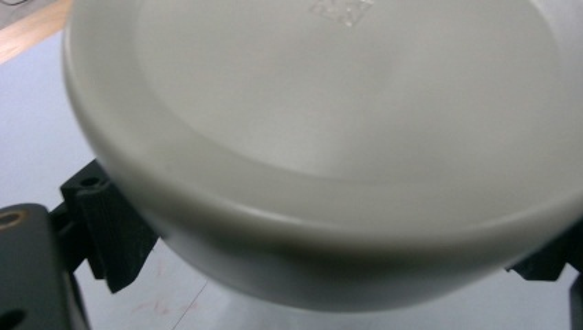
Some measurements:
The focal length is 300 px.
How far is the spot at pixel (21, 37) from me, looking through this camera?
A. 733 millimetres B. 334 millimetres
B
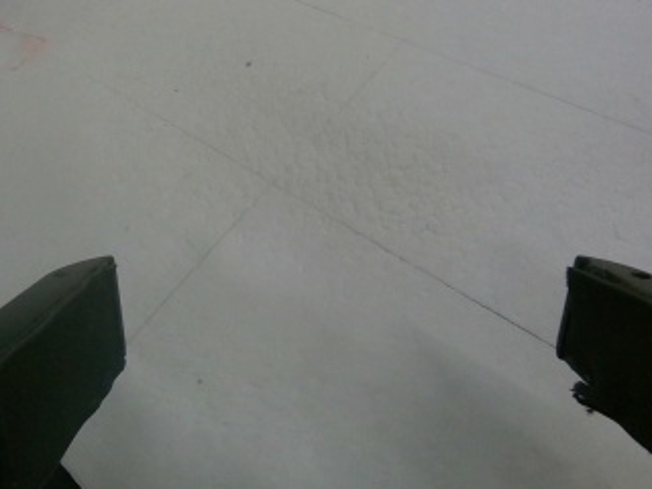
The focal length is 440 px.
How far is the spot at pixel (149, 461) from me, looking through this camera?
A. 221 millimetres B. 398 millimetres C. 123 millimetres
C
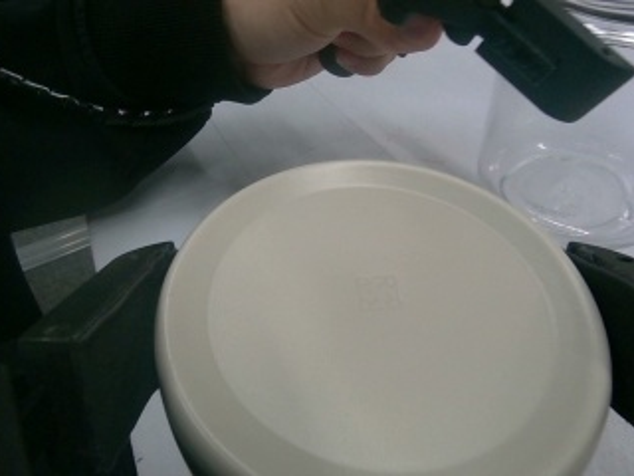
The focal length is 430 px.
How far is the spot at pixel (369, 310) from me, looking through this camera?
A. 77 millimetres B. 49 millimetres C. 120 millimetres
A
